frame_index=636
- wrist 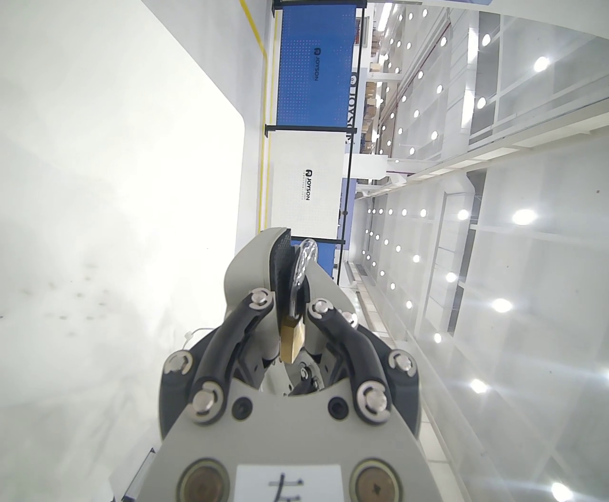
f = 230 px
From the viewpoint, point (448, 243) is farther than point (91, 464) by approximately 21.8 feet.
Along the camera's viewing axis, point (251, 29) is 6.7 feet out.
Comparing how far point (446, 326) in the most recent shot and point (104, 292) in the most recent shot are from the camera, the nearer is point (104, 292) in the most recent shot.
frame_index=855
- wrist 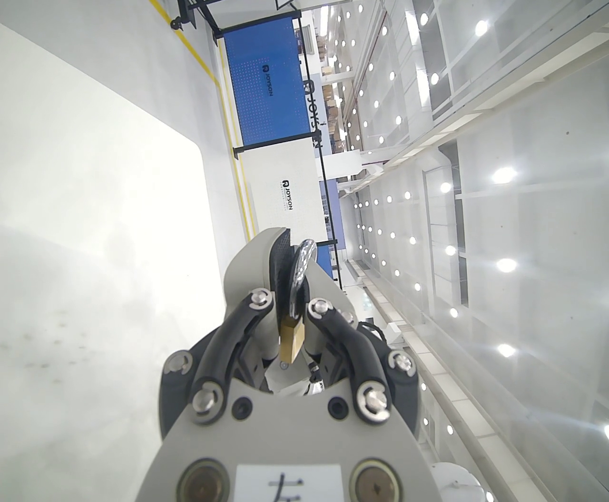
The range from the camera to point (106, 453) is 0.8 feet.
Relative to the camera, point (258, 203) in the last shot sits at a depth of 10.0 feet.
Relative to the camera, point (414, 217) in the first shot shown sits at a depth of 27.4 feet.
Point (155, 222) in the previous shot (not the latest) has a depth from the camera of 1.0 feet.
